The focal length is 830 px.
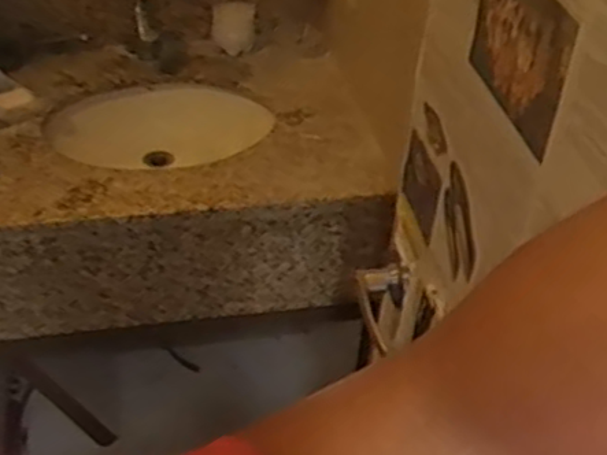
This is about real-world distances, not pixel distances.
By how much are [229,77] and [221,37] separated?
4.91 inches

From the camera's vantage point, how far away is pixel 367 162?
4.688 ft

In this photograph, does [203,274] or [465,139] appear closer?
[465,139]

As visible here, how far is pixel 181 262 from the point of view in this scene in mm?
1330

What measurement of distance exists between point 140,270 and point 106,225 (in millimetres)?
110

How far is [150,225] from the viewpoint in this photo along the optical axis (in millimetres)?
1263

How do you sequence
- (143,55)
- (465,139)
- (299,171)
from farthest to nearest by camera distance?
(143,55) → (299,171) → (465,139)

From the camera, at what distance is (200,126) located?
158.1 centimetres

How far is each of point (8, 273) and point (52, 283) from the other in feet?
0.229

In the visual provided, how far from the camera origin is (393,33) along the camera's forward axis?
4.928ft

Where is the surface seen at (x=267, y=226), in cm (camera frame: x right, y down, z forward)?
(-5.7, -0.1, 133.0)

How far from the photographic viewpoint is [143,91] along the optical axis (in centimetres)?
154.7

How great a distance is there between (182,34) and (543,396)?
4.841 feet

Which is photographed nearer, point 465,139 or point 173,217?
point 465,139

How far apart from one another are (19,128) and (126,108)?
214mm

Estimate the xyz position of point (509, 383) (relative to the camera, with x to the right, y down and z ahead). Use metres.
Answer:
(0.058, 0.044, 0.235)

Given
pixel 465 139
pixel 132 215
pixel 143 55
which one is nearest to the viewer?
pixel 465 139

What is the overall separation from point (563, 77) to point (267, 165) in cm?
82.5

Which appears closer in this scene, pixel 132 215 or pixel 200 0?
pixel 132 215

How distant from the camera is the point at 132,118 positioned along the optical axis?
4.952ft

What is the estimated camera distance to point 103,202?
1.249 m

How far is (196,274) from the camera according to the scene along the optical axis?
1358 mm

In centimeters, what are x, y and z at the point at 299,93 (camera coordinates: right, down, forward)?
(-0.8, -25.1, 155.4)
